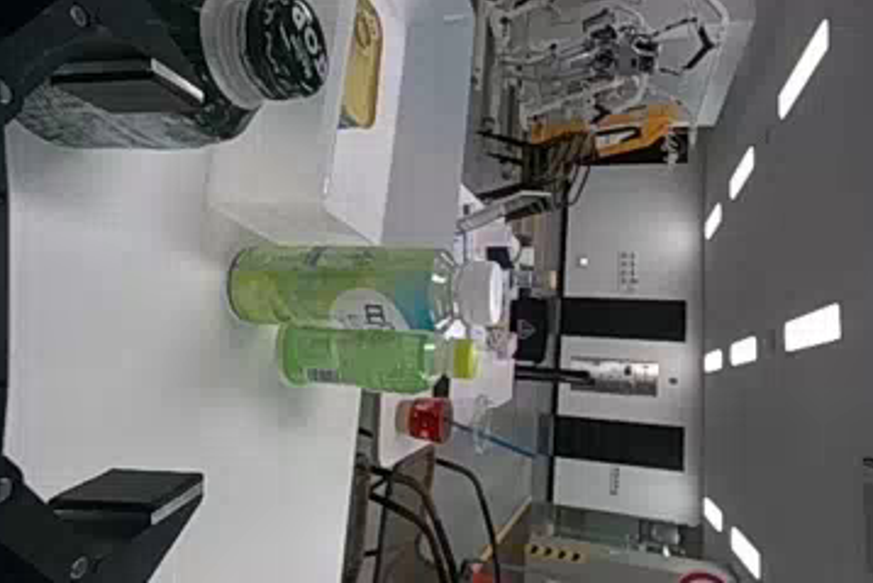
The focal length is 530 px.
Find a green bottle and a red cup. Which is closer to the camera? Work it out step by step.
Green bottle: pixel (374, 359), depth ~ 39.3 cm
Red cup: pixel (423, 413), depth ~ 90.3 cm
Comparison: 39.3 < 90.3
Closer to the camera: green bottle
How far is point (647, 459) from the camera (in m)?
8.878
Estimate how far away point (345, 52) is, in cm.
32.0
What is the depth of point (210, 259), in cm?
34.4
